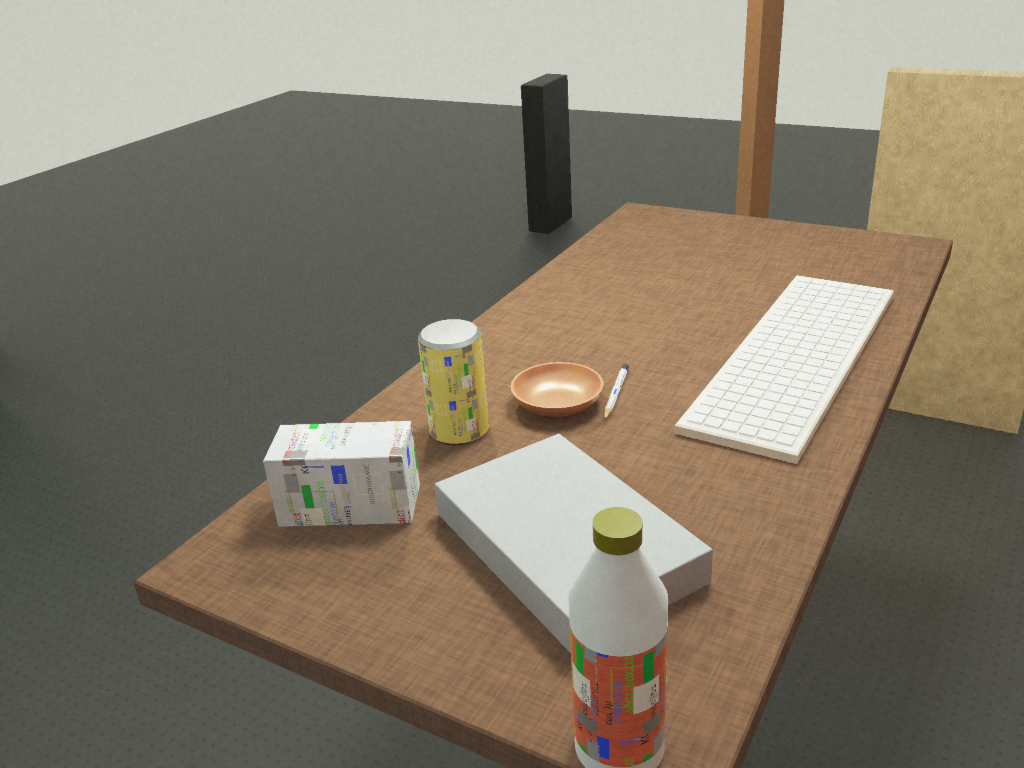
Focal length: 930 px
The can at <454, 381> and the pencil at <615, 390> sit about 20.8 cm from each other.
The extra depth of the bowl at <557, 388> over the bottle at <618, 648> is 51.8 cm.
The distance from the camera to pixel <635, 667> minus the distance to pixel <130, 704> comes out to -116.5 cm.
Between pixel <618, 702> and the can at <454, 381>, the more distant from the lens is the can at <454, 381>.
